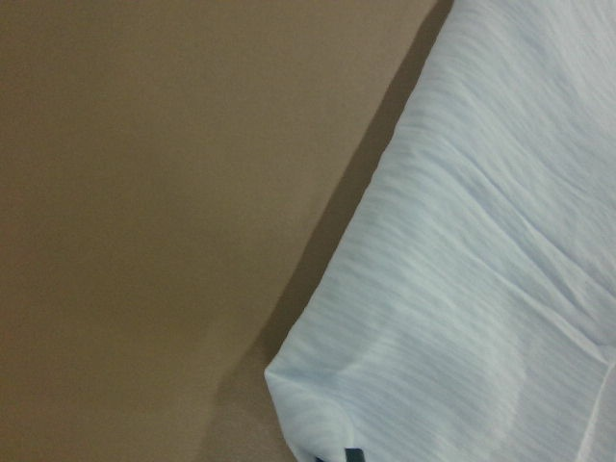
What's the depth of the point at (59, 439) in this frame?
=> 15.1 centimeters.
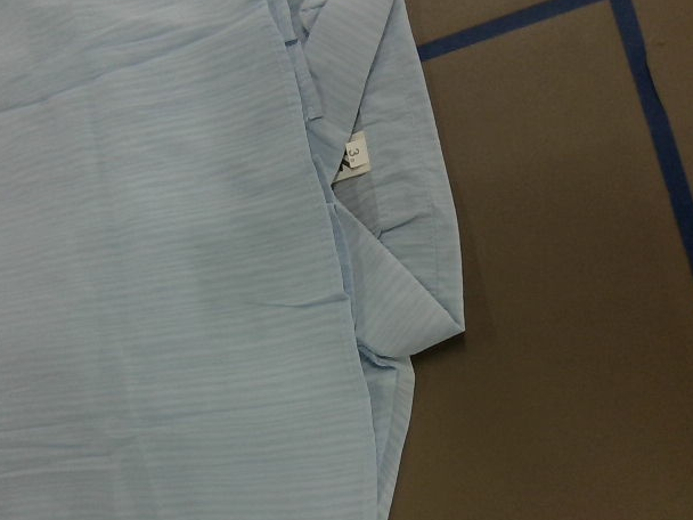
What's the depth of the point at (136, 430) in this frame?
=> 33.0 centimeters.
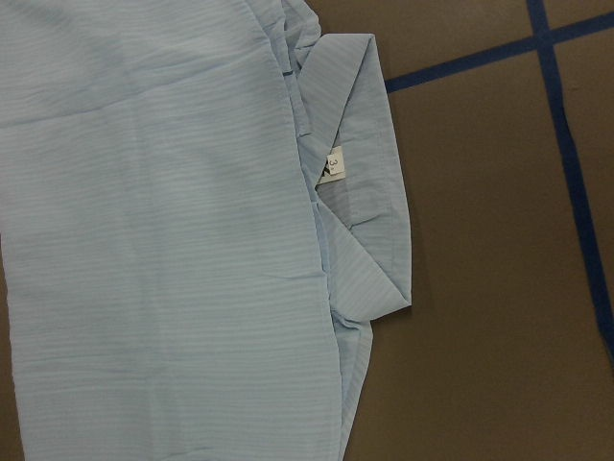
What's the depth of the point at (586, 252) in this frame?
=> 28.2 centimeters.
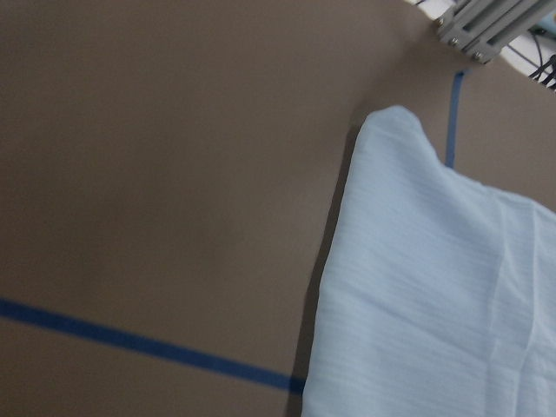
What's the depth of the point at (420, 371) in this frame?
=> 30.2 centimeters.
